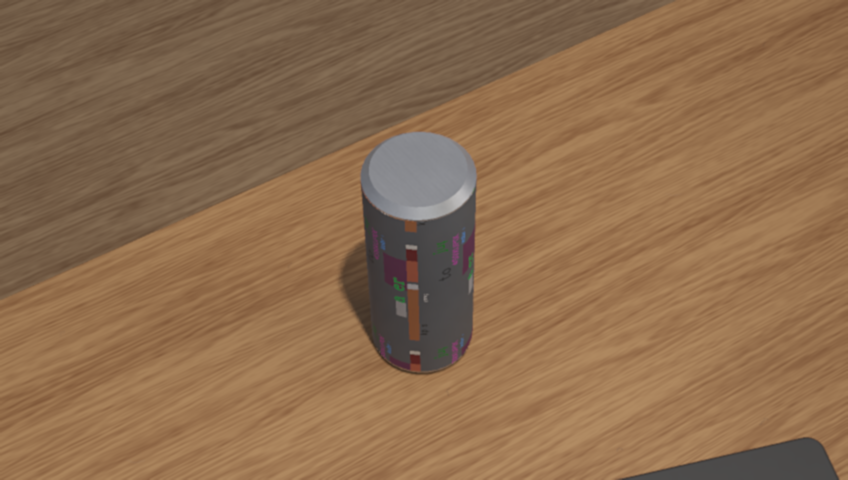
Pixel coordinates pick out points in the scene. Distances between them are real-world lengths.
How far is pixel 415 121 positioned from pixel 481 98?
0.044 m

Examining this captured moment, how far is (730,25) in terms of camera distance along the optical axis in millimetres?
879

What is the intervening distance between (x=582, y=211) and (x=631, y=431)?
0.144 metres

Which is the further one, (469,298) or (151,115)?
(151,115)

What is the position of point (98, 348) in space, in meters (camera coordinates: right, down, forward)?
(-0.172, 0.057, 0.735)

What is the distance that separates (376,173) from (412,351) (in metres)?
0.114

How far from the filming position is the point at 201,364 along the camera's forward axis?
2.388ft

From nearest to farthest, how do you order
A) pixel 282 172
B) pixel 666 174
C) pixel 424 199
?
pixel 424 199 < pixel 666 174 < pixel 282 172

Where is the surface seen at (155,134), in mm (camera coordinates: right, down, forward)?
(-346, -136, 1792)

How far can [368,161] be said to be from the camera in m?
0.637

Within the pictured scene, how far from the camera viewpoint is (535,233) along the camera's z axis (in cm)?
77.8

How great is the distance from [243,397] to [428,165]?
17.0cm

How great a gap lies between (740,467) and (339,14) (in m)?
1.349

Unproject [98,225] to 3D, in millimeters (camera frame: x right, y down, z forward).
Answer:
(-398, -18, 1701)

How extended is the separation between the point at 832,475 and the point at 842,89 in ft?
0.901

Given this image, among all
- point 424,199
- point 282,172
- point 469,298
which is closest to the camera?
point 424,199

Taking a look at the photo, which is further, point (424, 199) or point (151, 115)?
point (151, 115)

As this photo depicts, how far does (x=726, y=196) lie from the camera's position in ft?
2.602

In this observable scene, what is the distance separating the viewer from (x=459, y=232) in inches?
25.12

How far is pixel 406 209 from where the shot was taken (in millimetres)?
619

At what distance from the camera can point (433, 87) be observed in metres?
1.837

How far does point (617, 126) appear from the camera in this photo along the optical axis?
0.827 m

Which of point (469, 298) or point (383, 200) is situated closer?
point (383, 200)
